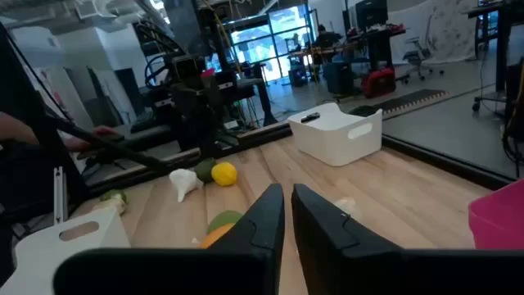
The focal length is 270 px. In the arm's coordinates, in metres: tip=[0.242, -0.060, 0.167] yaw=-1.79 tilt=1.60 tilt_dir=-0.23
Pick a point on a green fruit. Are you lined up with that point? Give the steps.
Green fruit: at (230, 216)
Where the gripper would land if lowered straight down: below the image
Offset right in the image ≈ -0.098 m
Offset up in the image ≈ 0.233 m
Image right, in the arm's axes = (cos(yaw), sin(yaw)) = (cos(-1.79), sin(-1.79)) = (-0.217, -0.976)
Image up, in the arm's axes = (-sin(yaw), cos(yaw)) = (0.976, -0.217)
Move = offset right × image right + offset up × image up = -0.098 × (-0.217, -0.976) + 0.233 × (0.976, -0.217) = (0.249, 0.045) m
New position = tip + move = (0.242, -0.060) + (0.249, 0.045) = (0.491, -0.015) m
Distance to move = √(0.249² + 0.045²) = 0.253 m
Lined up (within 0.02 m)? 0.253 ≥ 0.02, so no
